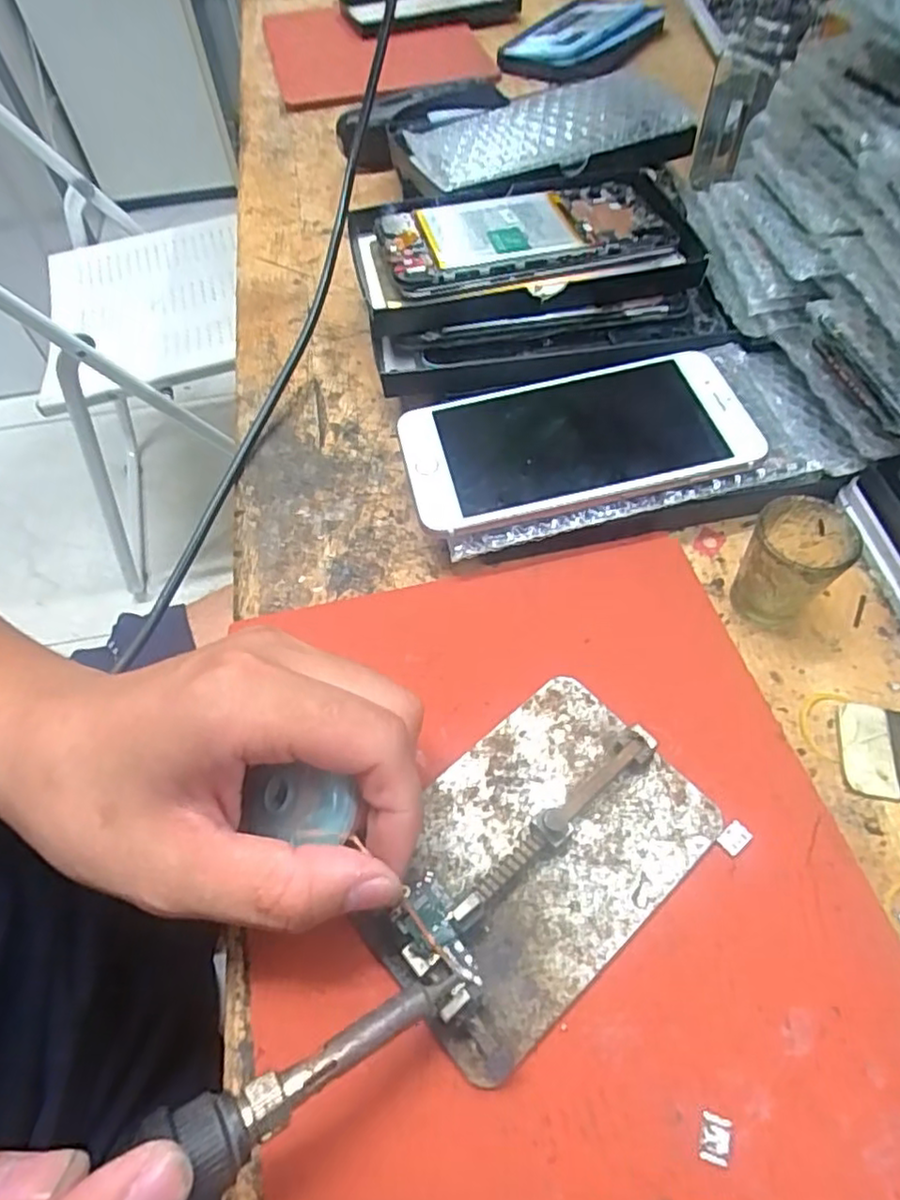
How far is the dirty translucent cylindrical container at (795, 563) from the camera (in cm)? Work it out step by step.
Opposite edges: (843, 510), (739, 615)
True size across the view: about 5.9 cm
Size in pixels = sqrt((843 - 739)^2 + (615 - 510)^2) = 148 px
Focal length: about 650 px
Distance = focal length * true size / size in pixels = 650 * 5.9 / 148 = 25.9 cm
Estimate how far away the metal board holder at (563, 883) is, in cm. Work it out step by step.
Opposite edges: (673, 767), (435, 1036)
True size across the view: about 12.0 cm
Size in pixels = sqrt((673 - 435)^2 + (1036 - 767)^2) = 359 px
Distance = focal length * true size / size in pixels = 650 * 12.0 / 359 = 21.7 cm
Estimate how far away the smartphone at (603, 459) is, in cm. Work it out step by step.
Opposite edges: (410, 484), (744, 406)
True size across the view: about 15.7 cm
Size in pixels = sqrt((744 - 410)^2 + (484 - 406)^2) = 343 px
Distance = focal length * true size / size in pixels = 650 * 15.7 / 343 = 29.8 cm
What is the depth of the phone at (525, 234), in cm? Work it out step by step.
Opposite edges: (380, 258), (666, 217)
True size across the view: about 16.4 cm
Size in pixels = sqrt((666 - 380)^2 + (258 - 217)^2) = 289 px
Distance = focal length * true size / size in pixels = 650 * 16.4 / 289 = 36.9 cm
